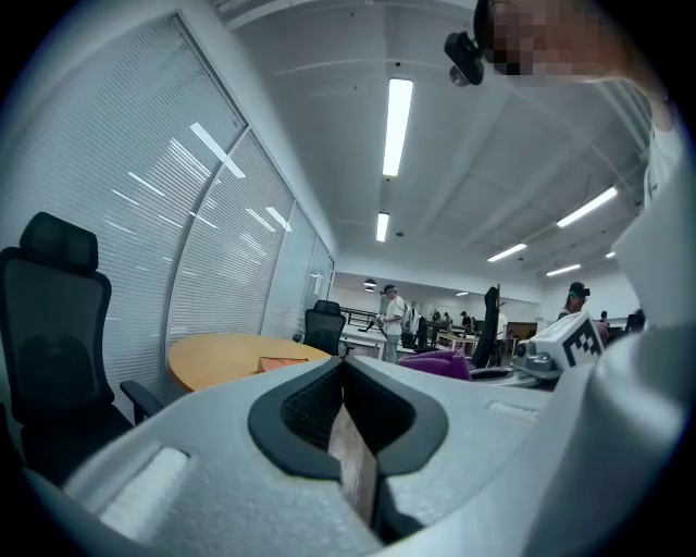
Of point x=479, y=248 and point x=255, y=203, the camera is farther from point x=479, y=248.
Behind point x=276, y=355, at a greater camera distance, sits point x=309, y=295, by 2.34 m.
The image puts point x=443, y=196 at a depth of 3.16 m.
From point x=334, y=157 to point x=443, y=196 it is 2.49 m.
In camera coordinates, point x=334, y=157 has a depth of 2.61 m.
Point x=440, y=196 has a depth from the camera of 3.19 m.
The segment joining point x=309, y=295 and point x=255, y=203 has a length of 2.19 m.
